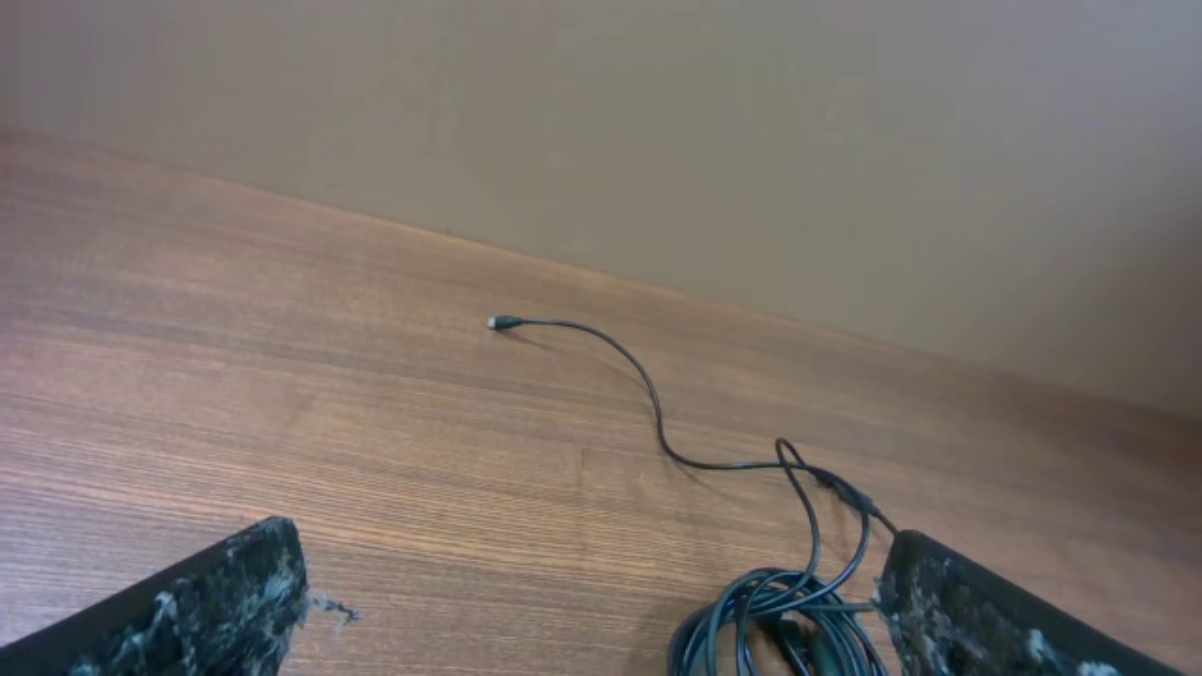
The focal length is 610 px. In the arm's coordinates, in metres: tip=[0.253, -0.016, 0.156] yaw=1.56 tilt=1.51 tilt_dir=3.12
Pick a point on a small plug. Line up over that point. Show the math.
Small plug: pixel (502, 322)
Going straight down, the gripper lands: below the image
Error right in the image ≈ -0.035 m
Error up in the image ≈ 0.359 m
Image right, in the arm's axes = (cos(yaw), sin(yaw)) = (cos(1.56), sin(1.56)) = (0.011, 1.000)
Image up, in the arm's axes = (-sin(yaw), cos(yaw)) = (-1.000, 0.011)
Move = error right × image right + error up × image up = -0.035 × (0.011, 1.000) + 0.359 × (-1.000, 0.011) = (-0.359, -0.031) m
New position = tip + move = (0.253, -0.016) + (-0.359, -0.031) = (-0.106, -0.047) m
Length of the move = √((-0.359)² + (-0.031)²) = 0.360 m
Lined up before moving (within 0.02 m)? 0.360 ≥ 0.02, so no
